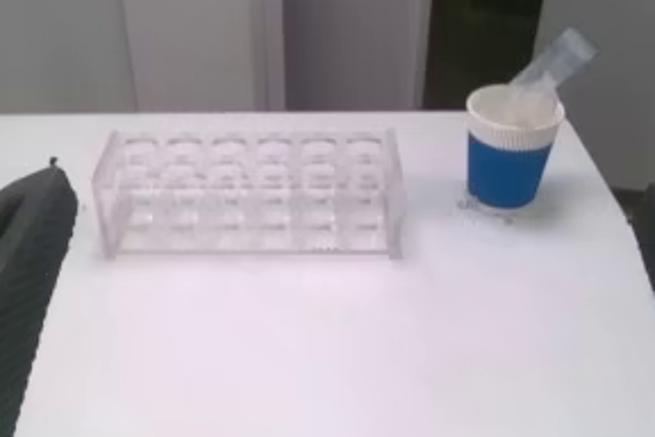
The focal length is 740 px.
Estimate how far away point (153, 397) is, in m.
0.480
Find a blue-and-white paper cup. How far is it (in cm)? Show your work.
Location: (508, 146)
Edges: (469, 146), (551, 146)
Size in pixels = 551 - 469 = 82 px
Physical size ≈ 6.4 cm
Depth = focal length · physical size / size in pixels = 740 · 6.4 / 82 = 57.8 cm
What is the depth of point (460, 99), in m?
2.338
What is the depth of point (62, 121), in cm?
78.3
